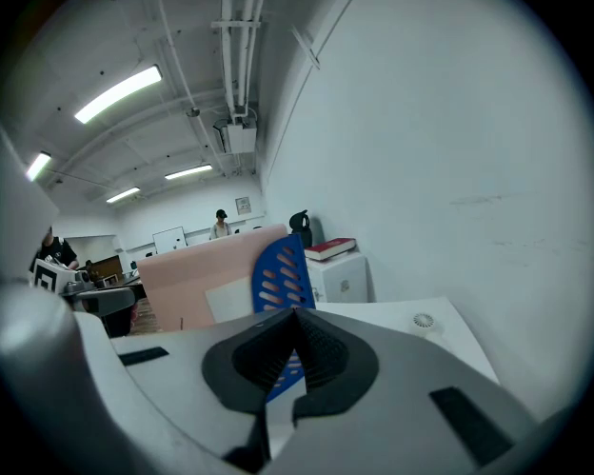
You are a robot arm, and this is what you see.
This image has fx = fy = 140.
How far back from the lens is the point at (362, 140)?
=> 591 millimetres
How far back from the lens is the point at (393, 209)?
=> 550 millimetres
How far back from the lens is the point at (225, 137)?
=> 2272 millimetres
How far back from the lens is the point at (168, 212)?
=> 3919 millimetres
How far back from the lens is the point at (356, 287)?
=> 776 millimetres
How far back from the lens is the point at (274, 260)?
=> 243 millimetres
